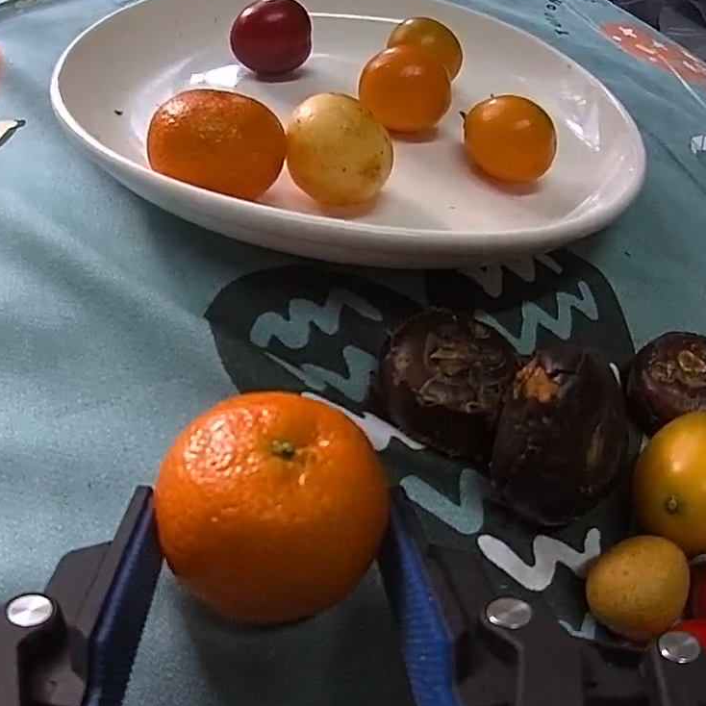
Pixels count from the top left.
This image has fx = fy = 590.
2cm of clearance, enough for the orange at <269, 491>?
No
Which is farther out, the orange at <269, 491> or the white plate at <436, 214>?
white plate
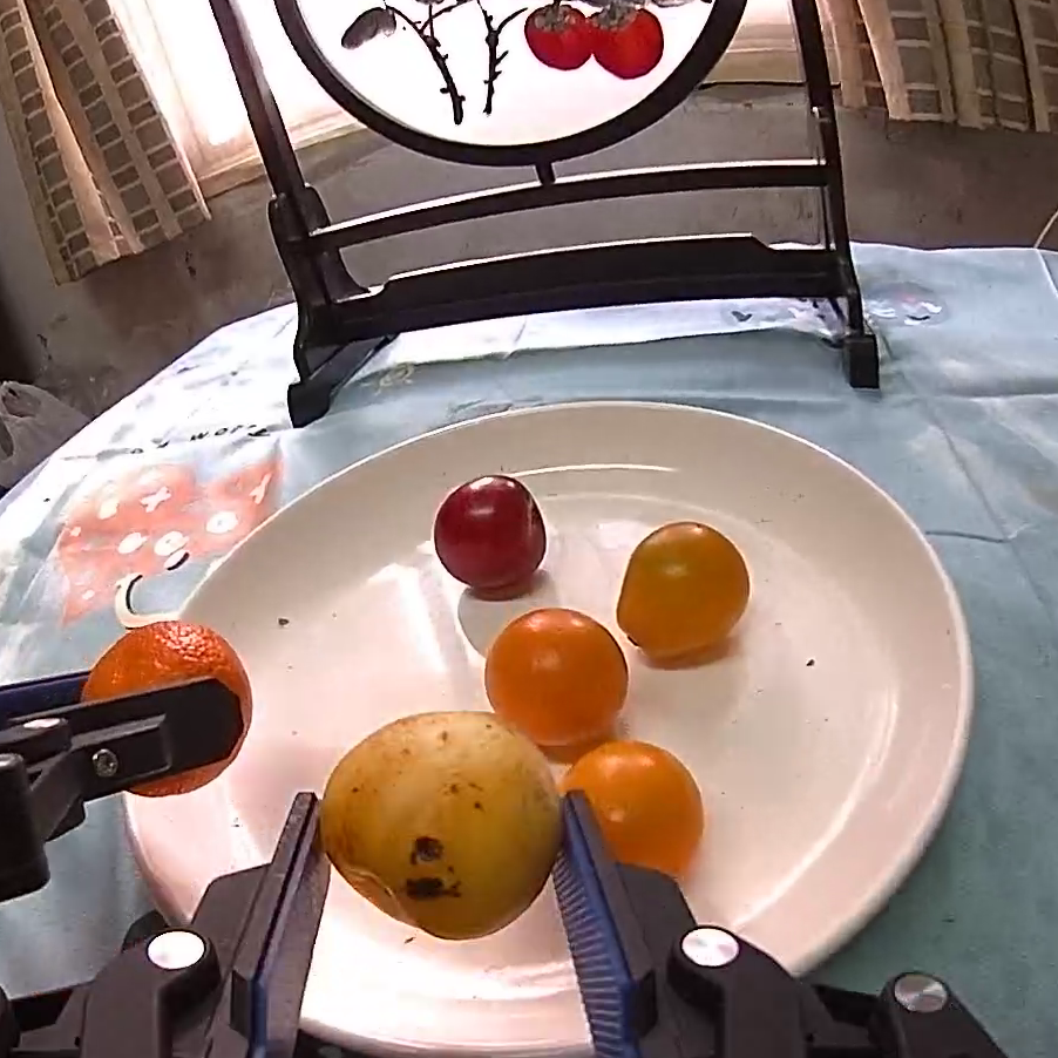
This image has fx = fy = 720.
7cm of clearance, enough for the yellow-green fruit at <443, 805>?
Yes
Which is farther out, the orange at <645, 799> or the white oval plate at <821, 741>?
white oval plate
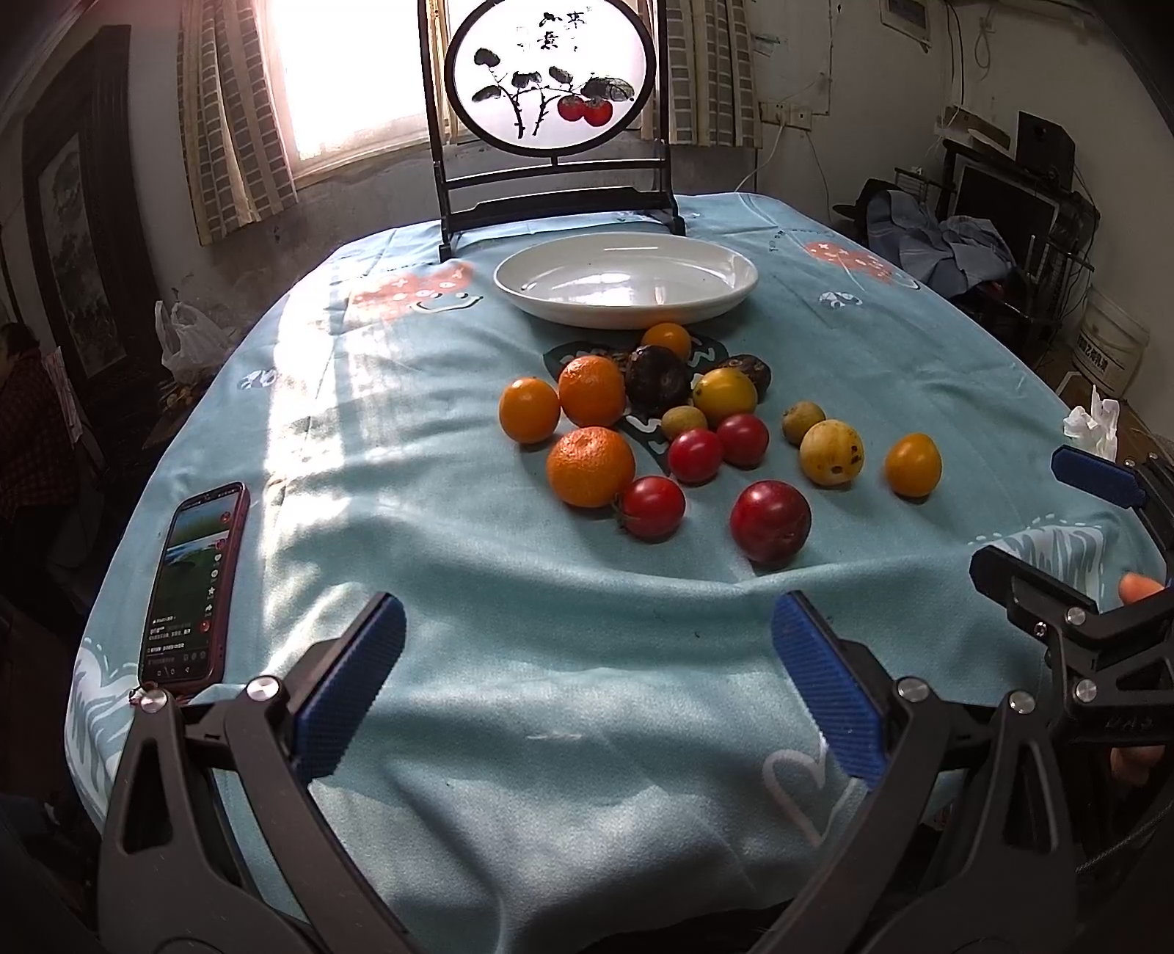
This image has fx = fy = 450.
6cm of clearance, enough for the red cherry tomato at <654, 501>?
Yes
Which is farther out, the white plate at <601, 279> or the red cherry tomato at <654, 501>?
white plate
